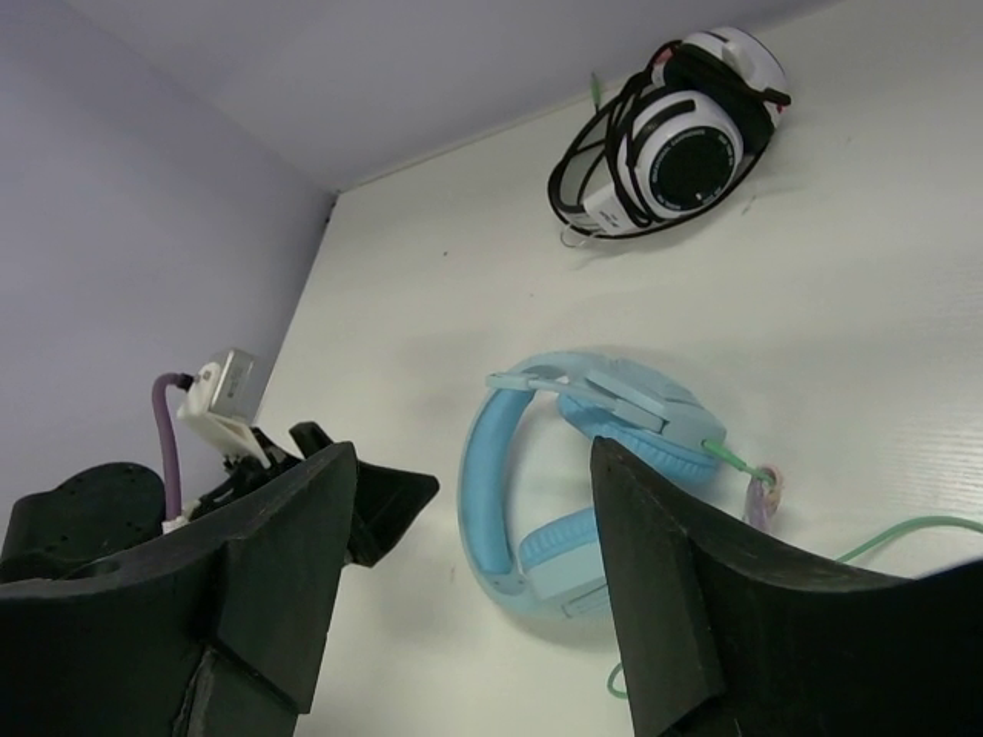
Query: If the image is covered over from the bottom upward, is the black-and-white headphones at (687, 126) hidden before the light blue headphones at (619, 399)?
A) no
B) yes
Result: A) no
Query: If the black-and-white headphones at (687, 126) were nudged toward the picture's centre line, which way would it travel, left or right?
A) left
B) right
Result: A) left
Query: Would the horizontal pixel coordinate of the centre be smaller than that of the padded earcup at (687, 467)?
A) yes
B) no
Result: A) yes
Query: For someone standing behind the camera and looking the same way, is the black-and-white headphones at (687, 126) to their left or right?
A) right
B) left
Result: A) right
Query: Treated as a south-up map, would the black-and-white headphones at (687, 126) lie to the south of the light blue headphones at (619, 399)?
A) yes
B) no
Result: A) yes
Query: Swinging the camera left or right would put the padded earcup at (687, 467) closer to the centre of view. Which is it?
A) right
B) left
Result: A) right
